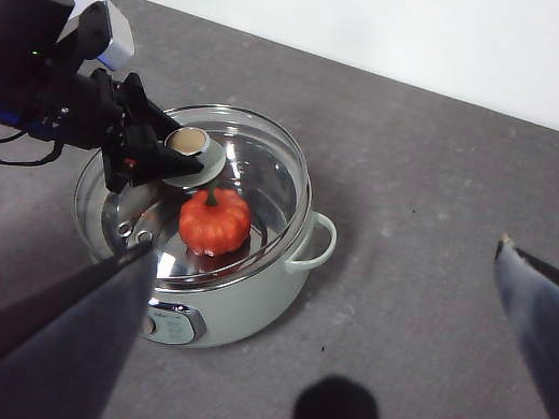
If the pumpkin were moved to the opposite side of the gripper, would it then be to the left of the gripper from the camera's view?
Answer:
No
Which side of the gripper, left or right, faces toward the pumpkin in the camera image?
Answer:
Left
